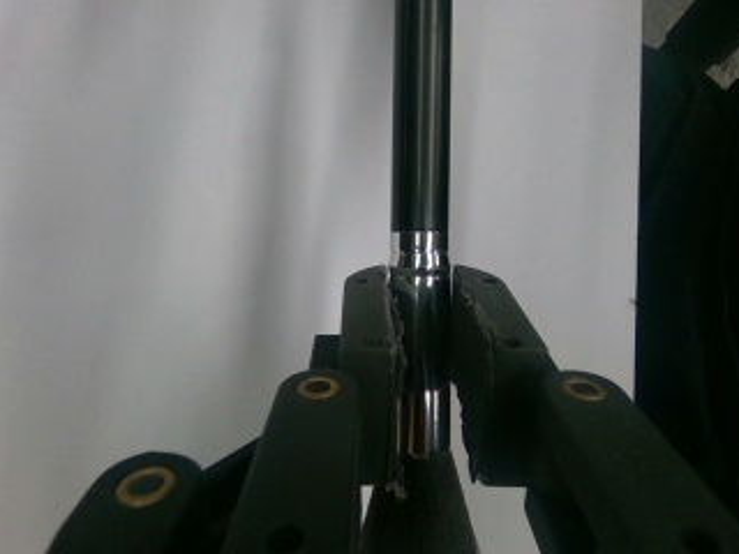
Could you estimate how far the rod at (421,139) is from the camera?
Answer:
89 mm.
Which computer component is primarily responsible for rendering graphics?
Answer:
The graphics processing unit (GPU).
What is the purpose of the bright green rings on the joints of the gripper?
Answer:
The rings are brass-coloured, not green.
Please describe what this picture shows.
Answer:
A dark robotic gripper holds an upright brush with a black handle and a shiny metal section against a pale, softly shadowed backdrop.
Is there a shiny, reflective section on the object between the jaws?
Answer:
Yes, there is.
